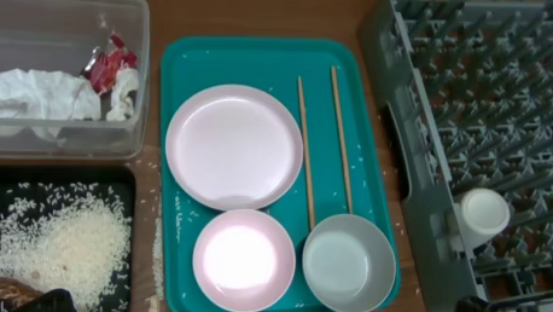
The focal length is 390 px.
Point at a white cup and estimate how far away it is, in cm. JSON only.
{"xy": [483, 214], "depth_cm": 46.0}
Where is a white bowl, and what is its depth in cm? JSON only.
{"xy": [349, 260], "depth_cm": 52.1}
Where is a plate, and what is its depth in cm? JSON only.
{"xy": [233, 137], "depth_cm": 55.5}
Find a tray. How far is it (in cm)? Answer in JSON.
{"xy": [207, 62], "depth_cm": 59.3}
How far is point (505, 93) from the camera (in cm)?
65.8
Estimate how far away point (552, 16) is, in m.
0.696
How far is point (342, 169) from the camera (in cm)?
56.9
